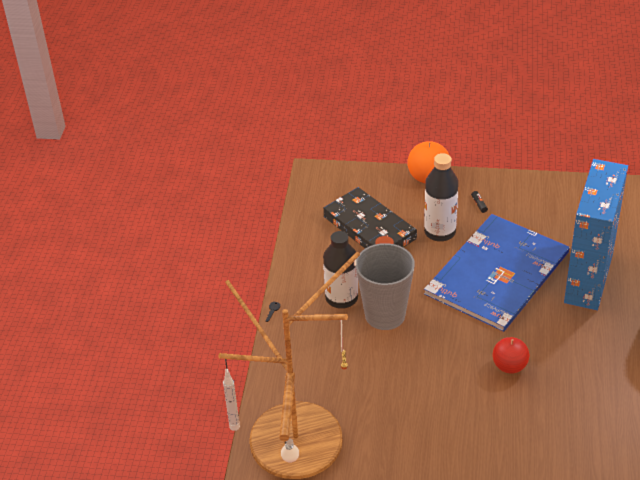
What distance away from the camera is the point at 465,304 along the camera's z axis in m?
2.132

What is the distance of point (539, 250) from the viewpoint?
222.2 centimetres

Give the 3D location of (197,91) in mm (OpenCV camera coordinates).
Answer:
(-386, -468, 3870)

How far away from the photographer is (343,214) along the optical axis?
2294mm

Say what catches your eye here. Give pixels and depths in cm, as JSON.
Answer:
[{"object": "box", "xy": [368, 219], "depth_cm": 228.1}, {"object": "marker", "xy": [231, 401], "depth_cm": 182.7}]

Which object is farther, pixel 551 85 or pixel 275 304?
pixel 551 85

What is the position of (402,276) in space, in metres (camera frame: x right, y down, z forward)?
(0.128, 0.057, 1.904)

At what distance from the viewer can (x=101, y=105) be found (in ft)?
12.587

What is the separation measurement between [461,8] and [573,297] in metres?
2.214

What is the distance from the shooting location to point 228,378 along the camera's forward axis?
1.797 m

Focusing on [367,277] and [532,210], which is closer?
[367,277]

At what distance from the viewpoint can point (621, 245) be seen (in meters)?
2.242

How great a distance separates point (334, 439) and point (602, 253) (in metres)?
0.542

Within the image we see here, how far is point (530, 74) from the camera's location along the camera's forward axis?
3.867 meters

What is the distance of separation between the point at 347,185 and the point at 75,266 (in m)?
1.177

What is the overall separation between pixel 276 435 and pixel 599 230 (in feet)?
2.034

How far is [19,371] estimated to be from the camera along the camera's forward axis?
3.048 m

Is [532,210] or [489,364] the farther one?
[532,210]
